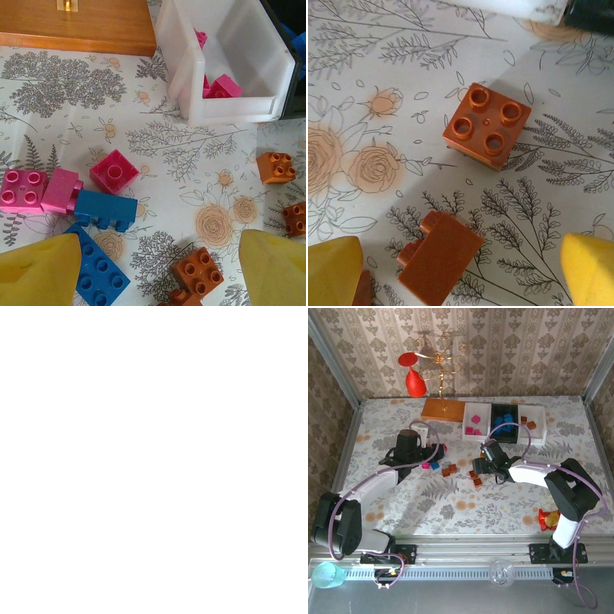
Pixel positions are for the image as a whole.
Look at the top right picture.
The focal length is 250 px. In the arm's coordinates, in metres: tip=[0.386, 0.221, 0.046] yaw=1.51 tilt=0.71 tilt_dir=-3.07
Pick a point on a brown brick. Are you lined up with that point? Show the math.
Brown brick: pixel (439, 258)
Where the gripper would land if it went straight down: (461, 247)
Gap right in the image ≈ -0.009 m
Gap up in the image ≈ -0.004 m
Image right, in the arm's axes = (cos(yaw), sin(yaw)) = (cos(1.51), sin(1.51)) = (0.061, 0.998)
Image up, in the arm's axes = (-sin(yaw), cos(yaw)) = (-0.998, 0.061)
Move = gap right · image right + gap up · image up = -0.009 · (0.061, 0.998) + (-0.004) · (-0.998, 0.061) = (0.003, -0.009) m
Target = tip + move = (0.386, 0.221) + (0.003, -0.009) = (0.389, 0.212) m
Length of the move = √(0.003² + (-0.009)²) = 0.009 m
Lined up (within 0.02 m)? 0.009 < 0.02, so yes
